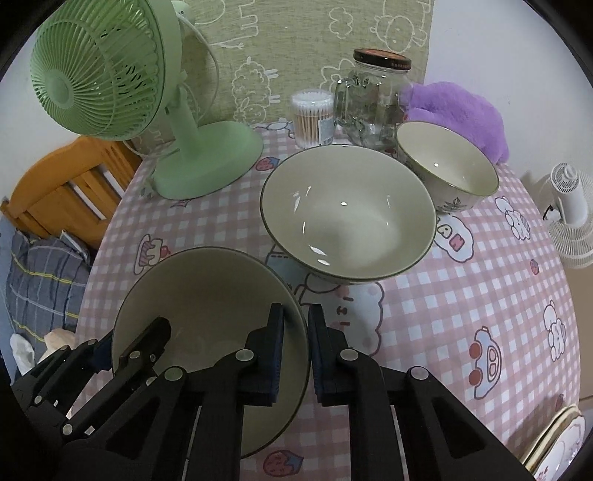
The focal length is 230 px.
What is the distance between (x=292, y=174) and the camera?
6.82 inches

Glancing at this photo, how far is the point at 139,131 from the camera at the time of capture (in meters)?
0.165

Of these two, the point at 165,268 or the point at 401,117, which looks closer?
the point at 165,268

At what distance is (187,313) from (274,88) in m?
0.340

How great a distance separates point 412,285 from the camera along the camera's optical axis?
0.605 ft

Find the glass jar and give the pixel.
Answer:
(370, 100)

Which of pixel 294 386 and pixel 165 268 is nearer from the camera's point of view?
pixel 294 386

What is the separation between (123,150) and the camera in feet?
1.048

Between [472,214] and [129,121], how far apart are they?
389 millimetres

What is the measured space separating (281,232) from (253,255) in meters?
0.071

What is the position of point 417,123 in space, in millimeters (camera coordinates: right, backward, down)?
(142, -205, -151)

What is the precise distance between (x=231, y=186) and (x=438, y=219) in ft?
0.810

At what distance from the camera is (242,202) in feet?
0.808

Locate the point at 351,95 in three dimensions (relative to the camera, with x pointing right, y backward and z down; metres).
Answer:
(0.069, -0.221, -0.192)

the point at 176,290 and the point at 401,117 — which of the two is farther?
the point at 401,117

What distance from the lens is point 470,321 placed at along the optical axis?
15.9cm

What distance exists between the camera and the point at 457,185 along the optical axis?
0.700ft

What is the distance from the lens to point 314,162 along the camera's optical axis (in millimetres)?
179
